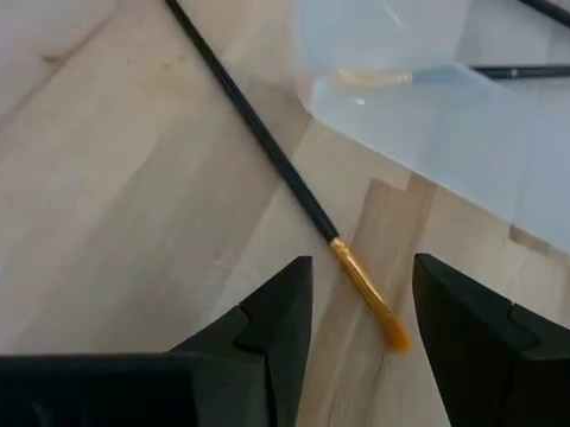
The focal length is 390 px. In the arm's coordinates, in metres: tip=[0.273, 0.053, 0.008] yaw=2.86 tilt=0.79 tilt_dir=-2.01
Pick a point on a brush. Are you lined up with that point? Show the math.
Brush: at (396, 332)
Where the gripper would land if lowered vertically: (351, 298)
Error right in the picture ~ 0.015 m
Error up in the picture ~ -0.011 m
Picture right, in the arm's axes = (cos(yaw), sin(yaw)) = (cos(2.86), sin(2.86)) = (-0.961, 0.278)
Picture up, in the arm's axes = (-sin(yaw), cos(yaw)) = (-0.278, -0.961)
Move = error right * picture right + error up * picture up = 0.015 * (-0.961, 0.278) + (-0.011) * (-0.278, -0.961) = (-0.011, 0.015) m
Goal = tip + move = (0.273, 0.053) + (-0.011, 0.015) = (0.262, 0.068) m
Length of the move = sqrt((-0.011)**2 + 0.015**2) = 0.019 m
Lined up (within 0.02 m)? 0.019 < 0.02, so yes
